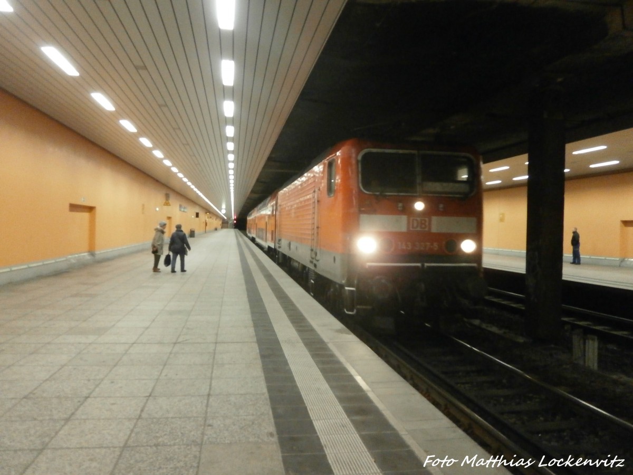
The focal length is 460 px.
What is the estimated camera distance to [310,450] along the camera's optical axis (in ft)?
10.3

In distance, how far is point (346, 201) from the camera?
6.55 metres

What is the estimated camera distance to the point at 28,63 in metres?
8.09

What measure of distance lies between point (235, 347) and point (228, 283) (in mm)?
6390

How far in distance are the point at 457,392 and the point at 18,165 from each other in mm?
10557

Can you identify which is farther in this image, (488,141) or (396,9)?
(488,141)

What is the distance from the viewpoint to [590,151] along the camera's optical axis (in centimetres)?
1338

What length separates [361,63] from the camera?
291 inches

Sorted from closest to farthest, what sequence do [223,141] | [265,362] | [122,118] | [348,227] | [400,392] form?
1. [400,392]
2. [265,362]
3. [348,227]
4. [122,118]
5. [223,141]

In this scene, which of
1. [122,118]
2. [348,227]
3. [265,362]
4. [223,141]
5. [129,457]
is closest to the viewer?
[129,457]

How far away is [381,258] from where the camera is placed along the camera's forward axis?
650 cm

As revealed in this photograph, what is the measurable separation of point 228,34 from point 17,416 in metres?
5.54

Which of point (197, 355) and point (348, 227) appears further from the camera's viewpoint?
point (348, 227)

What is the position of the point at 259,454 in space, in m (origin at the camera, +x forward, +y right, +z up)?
(3.05, -0.37, -1.42)

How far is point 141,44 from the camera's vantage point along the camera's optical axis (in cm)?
724

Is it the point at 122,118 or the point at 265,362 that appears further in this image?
the point at 122,118

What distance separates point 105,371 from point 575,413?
4724 millimetres

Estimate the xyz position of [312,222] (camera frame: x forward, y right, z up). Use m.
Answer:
(9.13, -0.09, 0.29)

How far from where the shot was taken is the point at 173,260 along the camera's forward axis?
1395 centimetres

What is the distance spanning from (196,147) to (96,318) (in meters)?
10.5

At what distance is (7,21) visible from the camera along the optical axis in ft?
21.1

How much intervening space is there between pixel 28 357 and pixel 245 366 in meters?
2.43

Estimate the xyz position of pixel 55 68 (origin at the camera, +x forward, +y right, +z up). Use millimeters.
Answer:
(8391, -4720, 3053)
